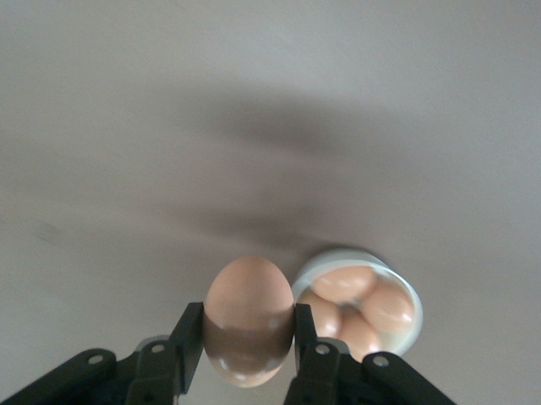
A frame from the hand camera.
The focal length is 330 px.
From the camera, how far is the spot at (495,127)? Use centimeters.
Roughly 26.9 centimeters.
